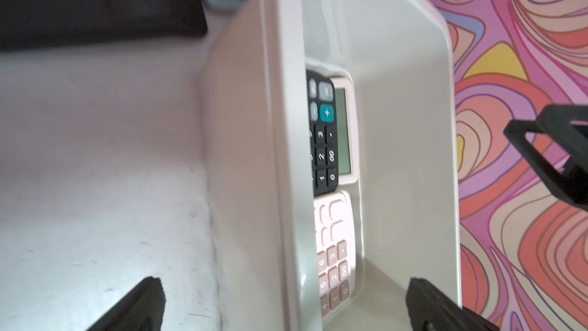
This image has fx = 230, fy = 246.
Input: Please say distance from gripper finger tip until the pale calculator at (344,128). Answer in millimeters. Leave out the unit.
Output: 206
